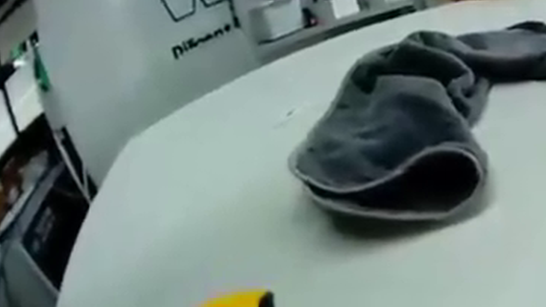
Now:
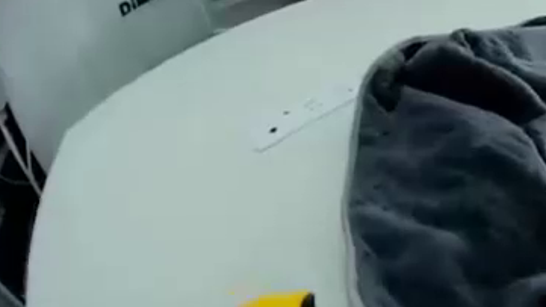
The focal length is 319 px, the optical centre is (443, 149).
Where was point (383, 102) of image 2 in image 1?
[361, 85]
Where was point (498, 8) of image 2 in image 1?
[487, 22]
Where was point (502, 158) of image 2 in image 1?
[414, 95]
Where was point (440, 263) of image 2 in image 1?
[356, 152]
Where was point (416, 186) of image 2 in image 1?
[363, 123]
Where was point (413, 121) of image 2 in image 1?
[377, 93]
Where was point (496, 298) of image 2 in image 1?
[386, 172]
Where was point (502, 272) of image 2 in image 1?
[395, 157]
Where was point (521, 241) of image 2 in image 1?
[413, 139]
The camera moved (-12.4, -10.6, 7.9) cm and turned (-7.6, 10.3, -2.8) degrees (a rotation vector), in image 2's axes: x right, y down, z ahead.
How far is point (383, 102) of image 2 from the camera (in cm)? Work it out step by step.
In image 1: (361, 85)
Lens distortion: small
Without the rotation = (361, 85) rotated by (7.6, -10.3, 2.8) degrees = (296, 28)
Parallax in x = 296 − 383 = -87 px
Pixels from centre = 296 − 443 = -147 px
Depth = (focal length × move right − pixels from centre × move ahead) / parallax = (319 × (-12.4) − (-147) × 7.9) / (-87) = (-3955.6 − (-1161.3)) / (-87) = -2794.3 / (-87) = 32.1 cm
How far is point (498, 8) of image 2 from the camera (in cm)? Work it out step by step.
In image 1: (487, 22)
Lens distortion: too large to triangulate
Depth ≈ 69.5 cm
